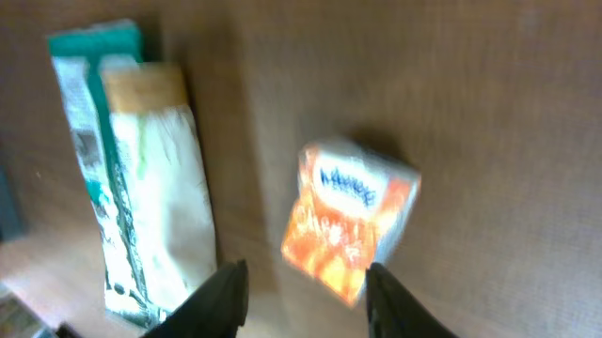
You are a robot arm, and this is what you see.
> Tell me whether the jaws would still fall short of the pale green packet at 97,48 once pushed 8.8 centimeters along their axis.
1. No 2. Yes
2. Yes
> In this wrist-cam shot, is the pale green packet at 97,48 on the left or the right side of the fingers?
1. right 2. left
2. left
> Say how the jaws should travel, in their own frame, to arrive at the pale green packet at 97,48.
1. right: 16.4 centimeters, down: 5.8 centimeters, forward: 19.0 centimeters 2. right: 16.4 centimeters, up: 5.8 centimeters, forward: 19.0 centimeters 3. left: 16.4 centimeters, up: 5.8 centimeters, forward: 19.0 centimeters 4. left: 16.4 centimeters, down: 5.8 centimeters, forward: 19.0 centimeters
3. left: 16.4 centimeters, up: 5.8 centimeters, forward: 19.0 centimeters
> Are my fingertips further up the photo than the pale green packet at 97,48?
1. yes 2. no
2. no
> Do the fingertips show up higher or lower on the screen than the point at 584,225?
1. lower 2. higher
1. lower
